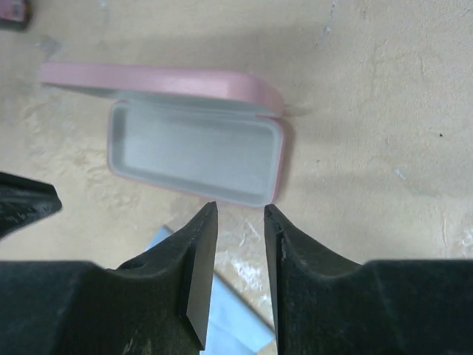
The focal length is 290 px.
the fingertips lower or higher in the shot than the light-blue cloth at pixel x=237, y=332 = higher
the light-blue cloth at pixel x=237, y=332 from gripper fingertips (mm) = 153
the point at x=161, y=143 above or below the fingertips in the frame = above
